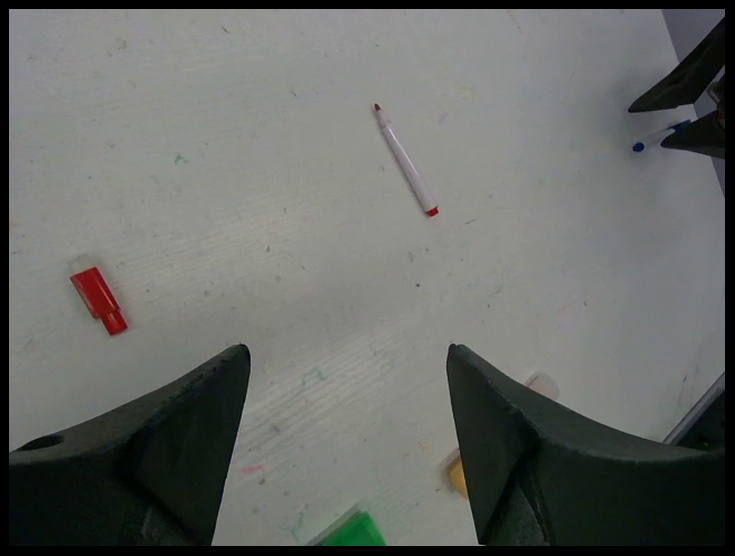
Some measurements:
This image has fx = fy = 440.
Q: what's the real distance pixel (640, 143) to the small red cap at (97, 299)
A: 0.500 meters
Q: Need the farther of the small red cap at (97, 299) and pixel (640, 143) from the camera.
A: pixel (640, 143)
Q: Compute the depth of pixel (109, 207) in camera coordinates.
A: 0.224 meters
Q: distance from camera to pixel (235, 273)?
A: 0.250 meters
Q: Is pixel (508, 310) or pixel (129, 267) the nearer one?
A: pixel (129, 267)
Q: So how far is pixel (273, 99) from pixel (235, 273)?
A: 0.114 meters
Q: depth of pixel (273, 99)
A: 0.273 meters
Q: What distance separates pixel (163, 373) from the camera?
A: 0.228 meters
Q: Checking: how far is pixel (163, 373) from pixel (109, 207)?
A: 0.091 meters
